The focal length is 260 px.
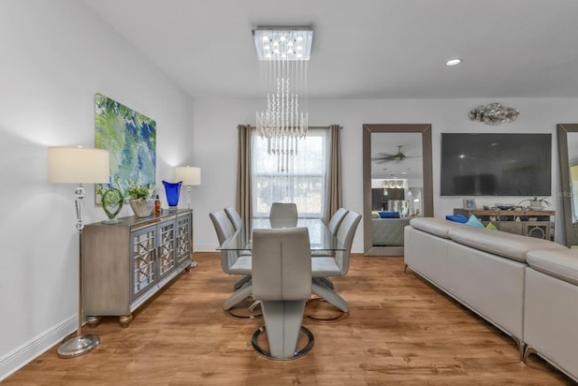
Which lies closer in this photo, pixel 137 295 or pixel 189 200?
pixel 137 295

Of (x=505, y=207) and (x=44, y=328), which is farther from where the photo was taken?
(x=505, y=207)

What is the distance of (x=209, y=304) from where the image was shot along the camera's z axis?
8.51 ft

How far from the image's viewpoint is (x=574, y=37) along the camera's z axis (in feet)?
9.01

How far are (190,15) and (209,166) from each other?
2.63 m

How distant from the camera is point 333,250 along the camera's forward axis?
6.62 feet

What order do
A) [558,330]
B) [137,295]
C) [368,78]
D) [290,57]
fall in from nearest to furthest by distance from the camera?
[558,330] < [137,295] < [290,57] < [368,78]

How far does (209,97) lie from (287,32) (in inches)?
99.1

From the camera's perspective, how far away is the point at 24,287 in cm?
171

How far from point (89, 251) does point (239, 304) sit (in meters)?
1.39

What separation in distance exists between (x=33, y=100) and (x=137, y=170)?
1269 mm

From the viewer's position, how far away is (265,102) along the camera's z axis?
4.63 metres

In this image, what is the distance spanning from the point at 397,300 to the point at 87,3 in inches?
157

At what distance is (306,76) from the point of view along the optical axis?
367cm

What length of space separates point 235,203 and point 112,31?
2.85m

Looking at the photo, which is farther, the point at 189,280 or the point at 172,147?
the point at 172,147

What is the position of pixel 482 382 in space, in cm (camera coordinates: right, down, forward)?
(115, 113, 155)

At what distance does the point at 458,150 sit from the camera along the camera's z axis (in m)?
4.63

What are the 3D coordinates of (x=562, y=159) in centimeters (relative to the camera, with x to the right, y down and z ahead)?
(478, -58, 456)

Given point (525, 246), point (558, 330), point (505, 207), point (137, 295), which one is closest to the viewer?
point (558, 330)

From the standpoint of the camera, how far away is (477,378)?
159cm

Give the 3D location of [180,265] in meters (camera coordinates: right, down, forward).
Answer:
(-1.36, 0.91, 3.25)

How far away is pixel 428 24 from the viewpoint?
252cm
